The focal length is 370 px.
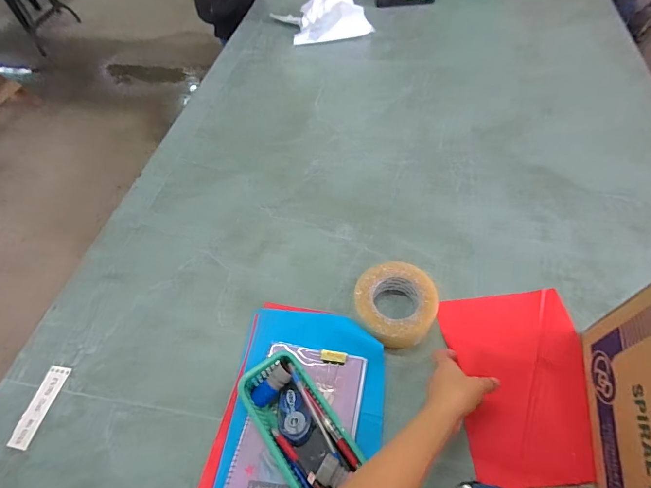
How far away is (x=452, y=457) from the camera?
495mm

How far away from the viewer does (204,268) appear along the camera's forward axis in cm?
69.8

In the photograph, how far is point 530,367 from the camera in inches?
21.73

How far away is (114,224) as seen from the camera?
775 millimetres

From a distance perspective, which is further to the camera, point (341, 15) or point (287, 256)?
point (341, 15)

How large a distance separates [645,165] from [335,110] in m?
0.738

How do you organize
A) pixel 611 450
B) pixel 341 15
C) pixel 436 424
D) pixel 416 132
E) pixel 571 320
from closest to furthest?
1. pixel 436 424
2. pixel 611 450
3. pixel 571 320
4. pixel 416 132
5. pixel 341 15

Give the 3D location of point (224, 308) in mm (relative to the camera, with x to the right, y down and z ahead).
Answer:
(-177, 113, 654)

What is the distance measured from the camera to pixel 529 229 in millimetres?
716

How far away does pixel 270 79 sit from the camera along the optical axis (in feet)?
3.580

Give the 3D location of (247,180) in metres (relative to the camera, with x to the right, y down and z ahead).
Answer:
(-0.174, -0.143, 0.834)

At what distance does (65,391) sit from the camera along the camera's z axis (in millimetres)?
591

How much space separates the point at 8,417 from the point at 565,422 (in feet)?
2.689

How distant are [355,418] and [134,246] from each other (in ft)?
1.722

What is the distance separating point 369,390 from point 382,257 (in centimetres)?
24.4

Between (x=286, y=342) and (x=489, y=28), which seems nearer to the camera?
(x=286, y=342)

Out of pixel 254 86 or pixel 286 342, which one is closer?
pixel 286 342

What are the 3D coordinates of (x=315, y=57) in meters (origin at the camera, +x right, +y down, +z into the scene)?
(-0.031, -0.587, 1.154)

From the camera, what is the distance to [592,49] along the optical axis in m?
1.072

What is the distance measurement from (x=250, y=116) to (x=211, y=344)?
627 mm

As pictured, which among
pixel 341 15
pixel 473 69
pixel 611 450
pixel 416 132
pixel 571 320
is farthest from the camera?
pixel 341 15

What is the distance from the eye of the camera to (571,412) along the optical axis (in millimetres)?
517

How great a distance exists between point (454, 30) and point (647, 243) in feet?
3.043
